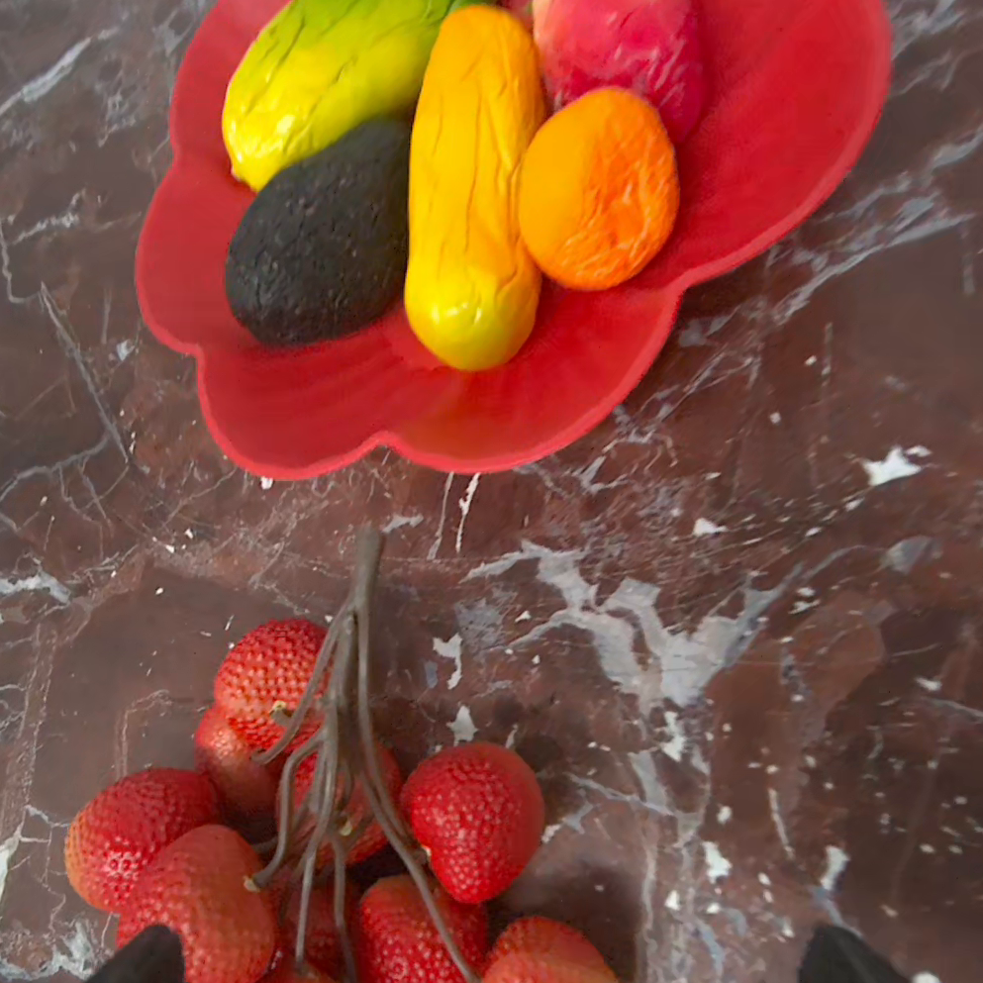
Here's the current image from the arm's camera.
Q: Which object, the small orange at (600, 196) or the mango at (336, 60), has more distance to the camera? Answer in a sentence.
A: Of the small orange at (600, 196) and the mango at (336, 60), the more remote from the camera is the mango.
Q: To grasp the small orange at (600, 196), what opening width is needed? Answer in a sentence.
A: The breadth of the small orange at (600, 196) is about 4.7 centimetres.
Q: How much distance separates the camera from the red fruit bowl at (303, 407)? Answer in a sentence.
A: The estimated depth of the red fruit bowl at (303, 407) from the camera is 23.1 centimetres.
